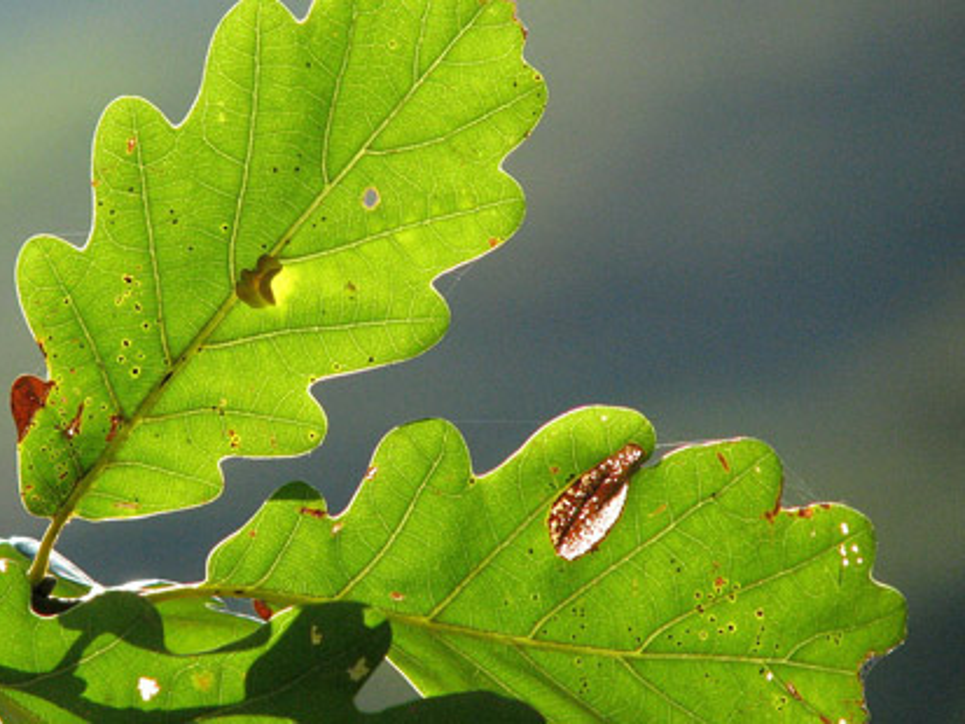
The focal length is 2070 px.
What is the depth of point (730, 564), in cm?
28.8
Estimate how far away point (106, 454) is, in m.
0.304
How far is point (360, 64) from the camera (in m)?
0.284
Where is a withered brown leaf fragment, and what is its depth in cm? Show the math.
Position in the image: (592, 503)
Endpoints: (557, 554), (636, 444)
Apparent span = √((636 - 557)² + (554 - 444)²) = 135 px
Real span ≈ 1.9 cm
Depth = focal length · real span / apparent span = 2070 · 1.9 / 135 = 29.1 cm
